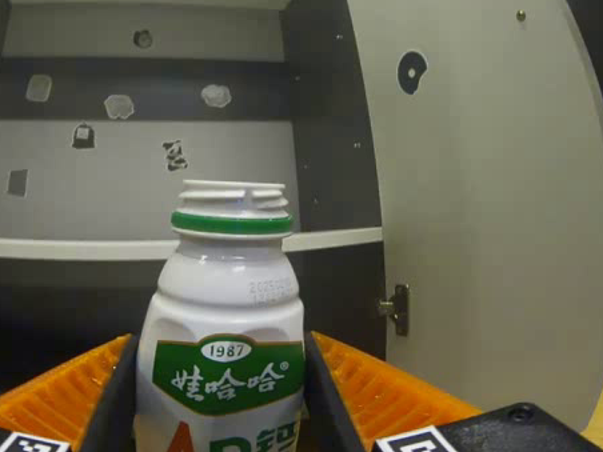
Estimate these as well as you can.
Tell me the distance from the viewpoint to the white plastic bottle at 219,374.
Roughly 11.6 centimeters.
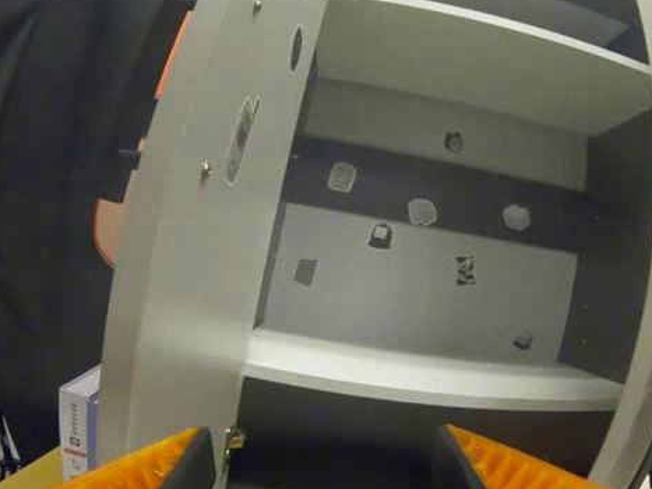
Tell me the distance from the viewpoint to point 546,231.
Roughly 67.7 centimeters.
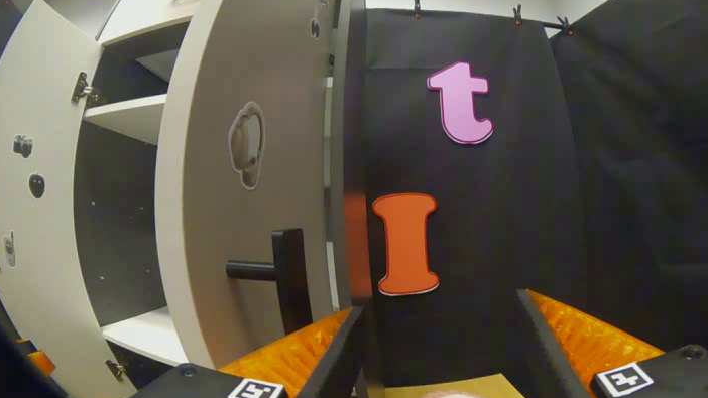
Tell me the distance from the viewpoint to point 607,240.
Roughly 70.3 centimeters.
